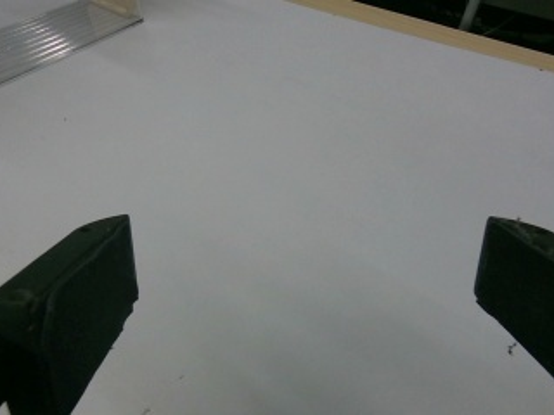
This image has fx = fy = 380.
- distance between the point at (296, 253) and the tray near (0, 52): 0.331 meters.
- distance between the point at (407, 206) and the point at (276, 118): 0.115 meters.
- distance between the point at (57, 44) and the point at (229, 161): 0.230 meters.
